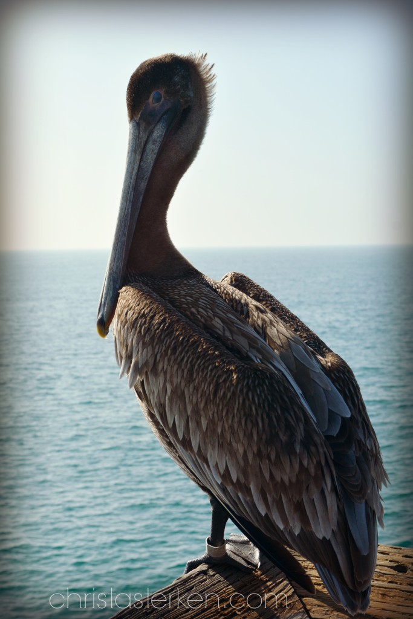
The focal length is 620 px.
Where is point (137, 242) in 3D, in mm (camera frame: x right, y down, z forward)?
(-333, -326, 2977)

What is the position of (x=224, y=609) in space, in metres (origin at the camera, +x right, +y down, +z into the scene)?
(0.08, 1.29, 2.64)

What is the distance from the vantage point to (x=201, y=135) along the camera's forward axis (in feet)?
10.1

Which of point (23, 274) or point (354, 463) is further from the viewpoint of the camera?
point (23, 274)

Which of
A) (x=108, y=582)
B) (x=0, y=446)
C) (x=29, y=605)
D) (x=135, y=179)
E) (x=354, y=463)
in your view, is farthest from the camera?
(x=0, y=446)

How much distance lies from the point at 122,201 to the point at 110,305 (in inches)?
19.9

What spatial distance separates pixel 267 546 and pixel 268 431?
473mm

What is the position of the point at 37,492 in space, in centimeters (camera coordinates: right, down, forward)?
(-844, 912, 3072)

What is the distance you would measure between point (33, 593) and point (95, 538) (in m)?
6.79

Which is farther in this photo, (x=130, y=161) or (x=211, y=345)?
(x=130, y=161)

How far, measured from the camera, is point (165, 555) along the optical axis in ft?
64.6

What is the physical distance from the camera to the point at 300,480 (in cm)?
232

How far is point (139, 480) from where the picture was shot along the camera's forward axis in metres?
28.0

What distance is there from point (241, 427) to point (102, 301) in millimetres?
953

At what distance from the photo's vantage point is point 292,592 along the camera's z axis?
9.10 ft

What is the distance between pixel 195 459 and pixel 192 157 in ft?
4.86

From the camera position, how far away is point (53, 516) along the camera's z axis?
26938 mm

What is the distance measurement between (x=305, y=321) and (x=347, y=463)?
32028 millimetres

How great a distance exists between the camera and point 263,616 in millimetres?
2584

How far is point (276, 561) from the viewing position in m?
2.41

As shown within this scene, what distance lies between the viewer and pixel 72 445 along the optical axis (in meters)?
34.1

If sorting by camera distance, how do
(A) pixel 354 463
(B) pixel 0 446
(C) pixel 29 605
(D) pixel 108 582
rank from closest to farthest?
(A) pixel 354 463 < (C) pixel 29 605 < (D) pixel 108 582 < (B) pixel 0 446

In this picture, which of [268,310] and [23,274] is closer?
[268,310]
